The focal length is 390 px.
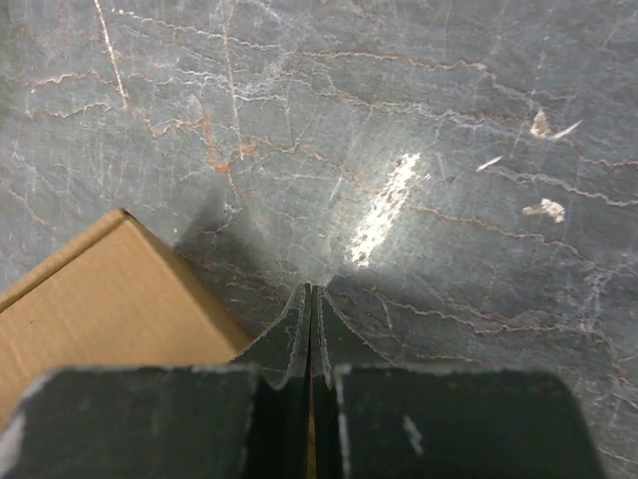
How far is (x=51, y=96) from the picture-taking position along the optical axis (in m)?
0.25

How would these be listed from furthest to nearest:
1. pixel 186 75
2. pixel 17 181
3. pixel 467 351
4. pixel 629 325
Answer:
pixel 17 181 > pixel 186 75 > pixel 467 351 > pixel 629 325

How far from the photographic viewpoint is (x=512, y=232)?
0.404 ft

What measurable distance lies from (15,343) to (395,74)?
0.17m

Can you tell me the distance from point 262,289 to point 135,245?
0.06 m

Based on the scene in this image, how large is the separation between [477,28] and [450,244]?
0.230 ft

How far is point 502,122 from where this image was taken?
12.2cm

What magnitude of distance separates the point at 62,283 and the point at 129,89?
115 millimetres

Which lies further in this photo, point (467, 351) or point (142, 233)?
point (142, 233)

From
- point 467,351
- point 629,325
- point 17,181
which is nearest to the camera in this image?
point 629,325

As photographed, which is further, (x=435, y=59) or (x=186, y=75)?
(x=186, y=75)

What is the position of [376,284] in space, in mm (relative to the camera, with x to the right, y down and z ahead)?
(22, 17, 149)

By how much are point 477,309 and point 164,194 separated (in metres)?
0.16

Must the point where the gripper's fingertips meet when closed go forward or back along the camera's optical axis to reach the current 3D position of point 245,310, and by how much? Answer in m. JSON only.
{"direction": "forward", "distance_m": 0.034}

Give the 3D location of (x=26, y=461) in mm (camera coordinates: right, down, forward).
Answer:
(-22, 17, 30)

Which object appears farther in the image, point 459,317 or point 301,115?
point 301,115

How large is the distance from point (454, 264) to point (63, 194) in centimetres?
24.8

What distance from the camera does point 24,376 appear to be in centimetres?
14.2

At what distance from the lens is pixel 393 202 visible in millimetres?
142

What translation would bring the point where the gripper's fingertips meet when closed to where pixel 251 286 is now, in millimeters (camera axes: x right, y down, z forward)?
(-28, 1, 31)

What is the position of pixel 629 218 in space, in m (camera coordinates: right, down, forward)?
(0.088, -0.006, 0.108)

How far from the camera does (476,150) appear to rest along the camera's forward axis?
12.6 cm

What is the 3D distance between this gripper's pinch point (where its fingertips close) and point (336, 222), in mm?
30

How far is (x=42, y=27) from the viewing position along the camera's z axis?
0.812 feet

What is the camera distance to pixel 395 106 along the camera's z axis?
138 millimetres

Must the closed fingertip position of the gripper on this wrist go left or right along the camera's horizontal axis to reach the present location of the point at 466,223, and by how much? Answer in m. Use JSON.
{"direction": "right", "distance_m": 0.052}

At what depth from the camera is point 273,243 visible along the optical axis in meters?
0.17
